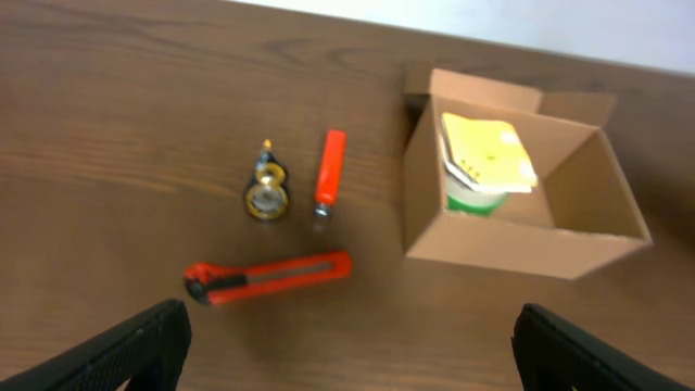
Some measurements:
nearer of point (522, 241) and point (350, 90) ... Point (522, 241).
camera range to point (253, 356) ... 28.8 centimetres.
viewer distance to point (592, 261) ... 33.7 centimetres.
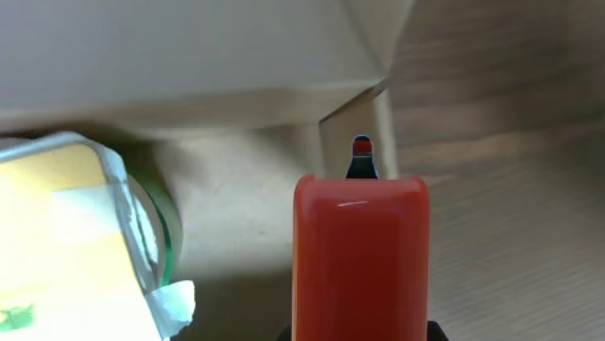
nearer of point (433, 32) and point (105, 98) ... Point (105, 98).
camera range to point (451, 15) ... 27.1 centimetres.
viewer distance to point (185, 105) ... 16.2 centimetres.
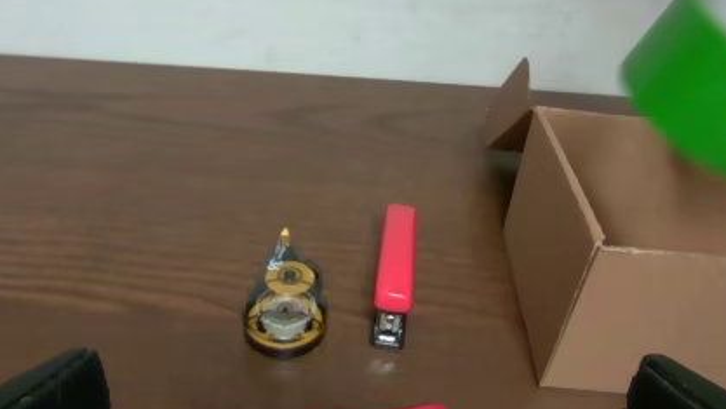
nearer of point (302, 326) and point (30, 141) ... Point (302, 326).
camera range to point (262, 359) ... 30.2 centimetres.
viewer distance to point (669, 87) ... 25.6 centimetres.
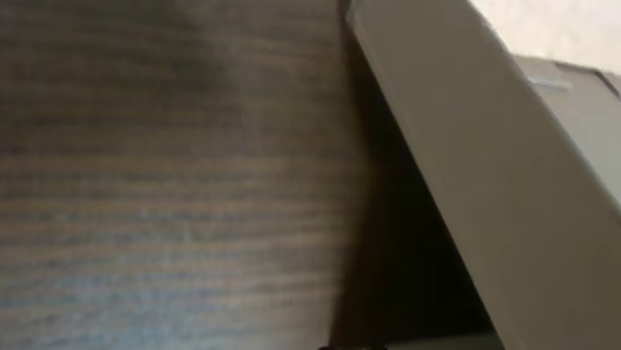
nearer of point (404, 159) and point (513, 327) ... Point (513, 327).
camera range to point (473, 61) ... 11.8 centimetres.
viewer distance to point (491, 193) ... 11.6 centimetres.
